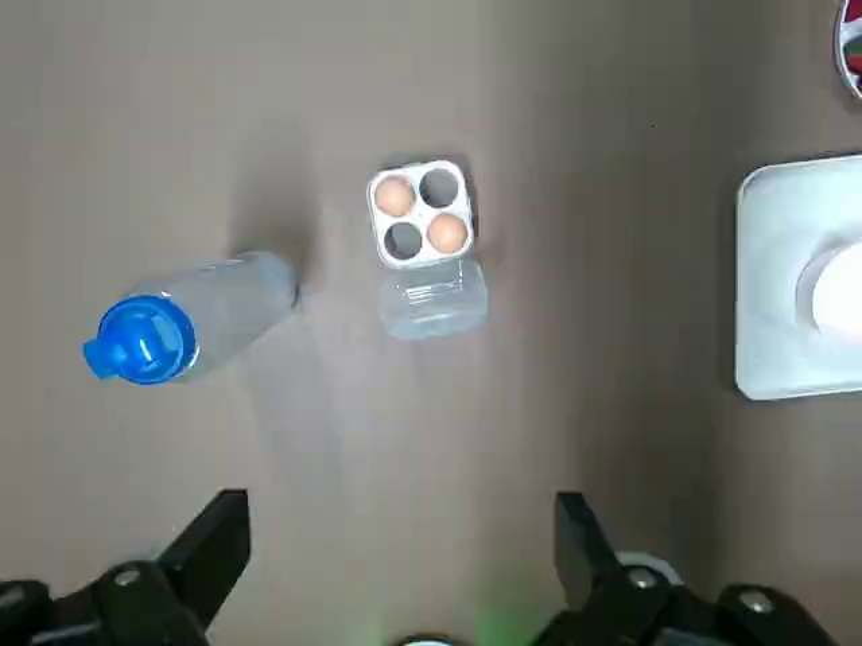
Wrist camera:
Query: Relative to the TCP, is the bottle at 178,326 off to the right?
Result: no
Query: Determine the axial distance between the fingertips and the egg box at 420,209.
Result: 41.4 cm
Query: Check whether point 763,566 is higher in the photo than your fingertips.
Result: no
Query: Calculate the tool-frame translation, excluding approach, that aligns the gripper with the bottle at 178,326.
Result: left by 17.2 cm; up by 2.7 cm
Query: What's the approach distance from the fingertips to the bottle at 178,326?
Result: 20.8 cm
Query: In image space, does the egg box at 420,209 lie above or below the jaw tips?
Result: above
